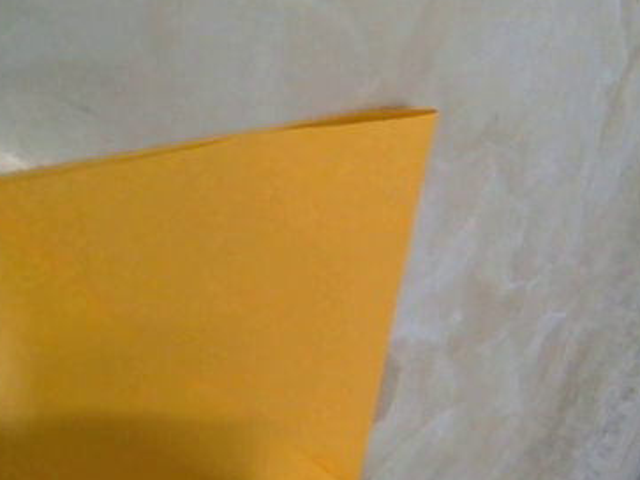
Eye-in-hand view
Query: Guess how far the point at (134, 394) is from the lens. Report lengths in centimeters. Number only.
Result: 7
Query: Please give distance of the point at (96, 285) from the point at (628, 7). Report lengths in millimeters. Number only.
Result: 128
